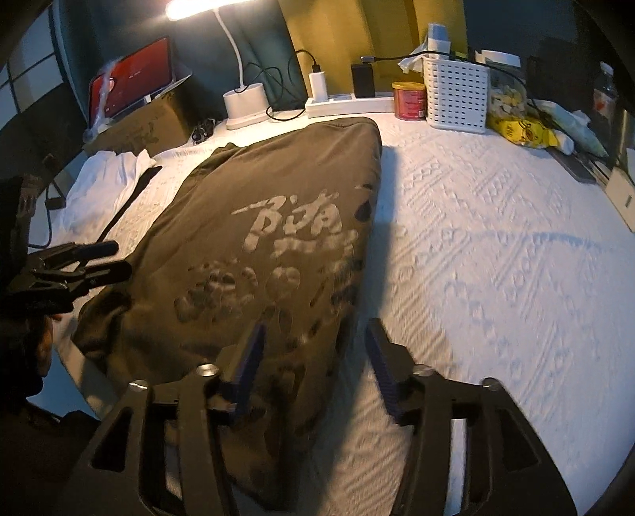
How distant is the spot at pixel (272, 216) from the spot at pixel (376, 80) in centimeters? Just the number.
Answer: 37.5
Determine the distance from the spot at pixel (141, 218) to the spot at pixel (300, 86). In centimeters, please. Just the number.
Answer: 39.2
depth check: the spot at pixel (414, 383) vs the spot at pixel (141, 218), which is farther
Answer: spot at pixel (141, 218)
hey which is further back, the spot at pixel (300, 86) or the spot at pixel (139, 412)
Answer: spot at pixel (300, 86)
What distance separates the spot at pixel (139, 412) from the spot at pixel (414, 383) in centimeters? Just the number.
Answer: 8.9
